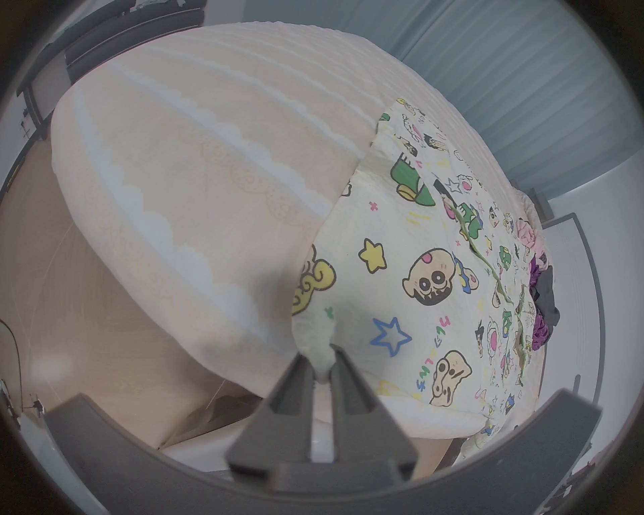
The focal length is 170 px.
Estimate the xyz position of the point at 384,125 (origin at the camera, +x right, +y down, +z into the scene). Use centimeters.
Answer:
(8.0, -16.6, 17.9)

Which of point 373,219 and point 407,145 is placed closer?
point 373,219

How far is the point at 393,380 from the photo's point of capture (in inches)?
3.40

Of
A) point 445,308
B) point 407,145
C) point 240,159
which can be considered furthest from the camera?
point 407,145

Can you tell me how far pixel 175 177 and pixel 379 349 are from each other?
15.2 centimetres

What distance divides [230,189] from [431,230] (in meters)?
0.153

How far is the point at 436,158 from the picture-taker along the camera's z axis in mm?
204

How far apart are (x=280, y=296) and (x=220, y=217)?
0.053 meters

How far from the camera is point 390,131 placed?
17.7cm

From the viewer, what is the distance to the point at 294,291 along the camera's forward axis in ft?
0.293

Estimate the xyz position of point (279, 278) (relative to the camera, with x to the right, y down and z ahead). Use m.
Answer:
(-0.022, 0.011, 0.089)

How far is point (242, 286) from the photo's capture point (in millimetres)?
82

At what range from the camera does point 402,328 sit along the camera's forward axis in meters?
0.093

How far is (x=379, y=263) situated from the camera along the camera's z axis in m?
0.103

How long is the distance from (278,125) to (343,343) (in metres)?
0.160

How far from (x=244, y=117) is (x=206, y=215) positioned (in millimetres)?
90

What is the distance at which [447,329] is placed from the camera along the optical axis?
11.0 cm

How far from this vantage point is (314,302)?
0.285 feet

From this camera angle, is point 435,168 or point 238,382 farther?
point 435,168

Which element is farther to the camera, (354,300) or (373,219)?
(373,219)

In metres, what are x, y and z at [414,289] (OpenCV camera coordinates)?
(0.064, 0.022, 0.110)

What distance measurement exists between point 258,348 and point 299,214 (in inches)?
3.07

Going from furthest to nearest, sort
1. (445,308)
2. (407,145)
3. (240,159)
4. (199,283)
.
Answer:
(407,145), (445,308), (240,159), (199,283)
